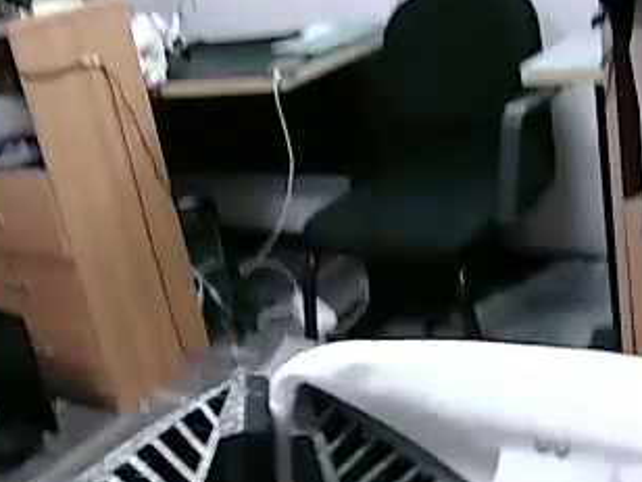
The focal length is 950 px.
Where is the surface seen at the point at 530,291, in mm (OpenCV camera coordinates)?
(447, 107, 2029)

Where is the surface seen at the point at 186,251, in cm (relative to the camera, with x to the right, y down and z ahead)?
(-29.4, 2.3, 206.5)

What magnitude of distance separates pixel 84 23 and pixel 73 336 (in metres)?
0.63

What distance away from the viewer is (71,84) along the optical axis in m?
1.83

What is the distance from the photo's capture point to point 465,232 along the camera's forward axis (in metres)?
1.65

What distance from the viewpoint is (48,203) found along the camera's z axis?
71.88 inches

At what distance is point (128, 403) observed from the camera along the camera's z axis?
1.96 meters

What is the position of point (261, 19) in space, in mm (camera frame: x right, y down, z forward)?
(-149, -553, 2370)

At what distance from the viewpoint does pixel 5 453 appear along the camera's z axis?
70.04 inches

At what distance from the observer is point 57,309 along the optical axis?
6.405ft

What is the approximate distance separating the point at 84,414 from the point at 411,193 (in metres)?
0.79

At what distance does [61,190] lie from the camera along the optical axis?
5.968 feet

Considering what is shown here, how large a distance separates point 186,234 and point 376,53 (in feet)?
1.93

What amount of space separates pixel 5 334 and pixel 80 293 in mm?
162

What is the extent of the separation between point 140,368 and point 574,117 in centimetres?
105.3

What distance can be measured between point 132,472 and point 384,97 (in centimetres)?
204.5

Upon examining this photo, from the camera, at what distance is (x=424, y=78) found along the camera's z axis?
2.05m

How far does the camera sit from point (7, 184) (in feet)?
6.20
